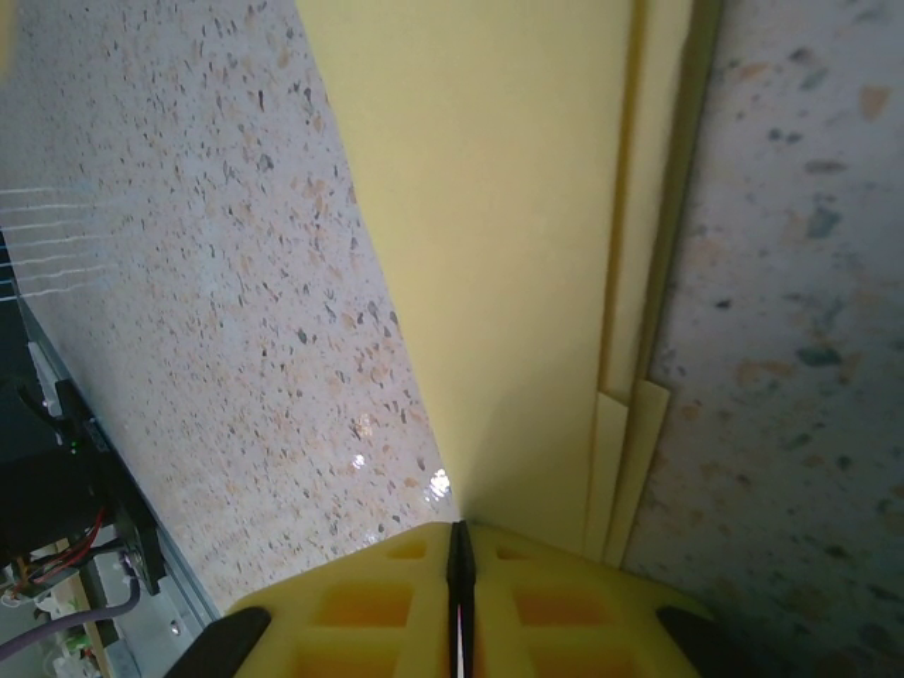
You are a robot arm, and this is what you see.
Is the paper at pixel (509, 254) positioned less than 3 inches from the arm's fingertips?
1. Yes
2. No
1
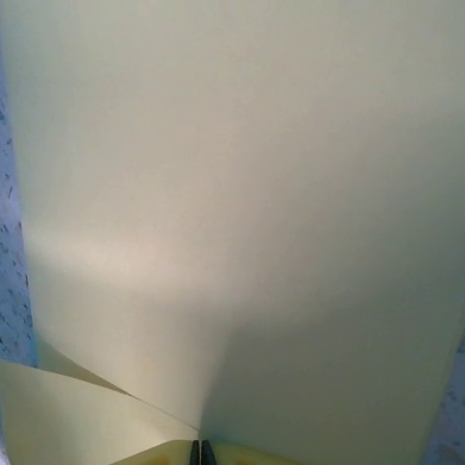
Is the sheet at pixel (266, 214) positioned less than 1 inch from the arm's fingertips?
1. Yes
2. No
2
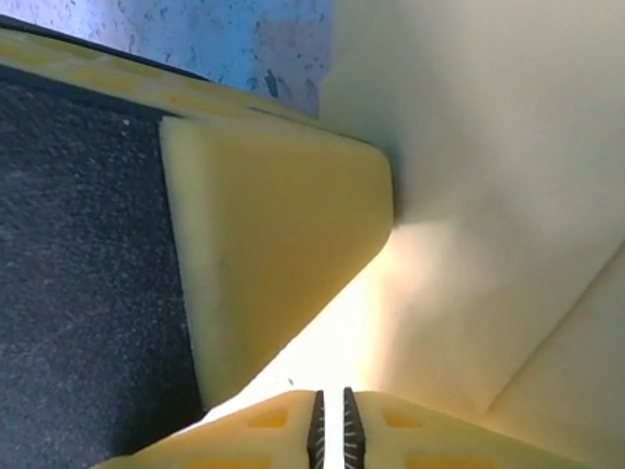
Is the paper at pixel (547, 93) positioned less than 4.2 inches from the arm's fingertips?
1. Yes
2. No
1
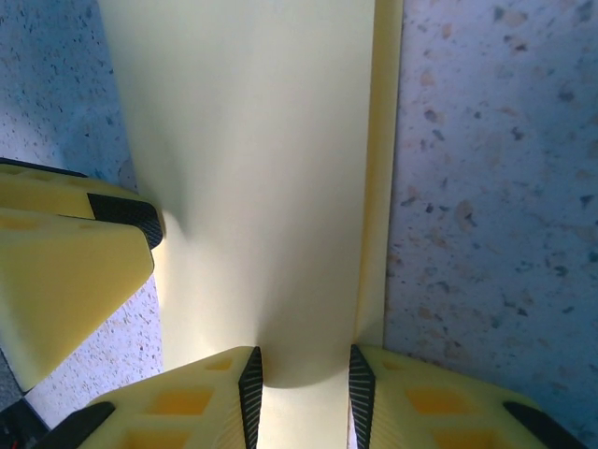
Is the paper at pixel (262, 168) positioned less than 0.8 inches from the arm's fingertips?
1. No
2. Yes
1
